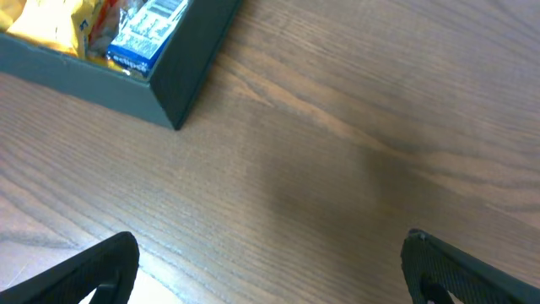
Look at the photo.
Please find the distance between the yellow snack packet near (x=53, y=24) and the gripper's fingertips. Give it in cm. A rough figure will do. Tell me briefly.
21 cm.
Determine whether the white barcode packet near (x=137, y=45) is within 9.9 cm of the end-effector fingertips. True or false?
False
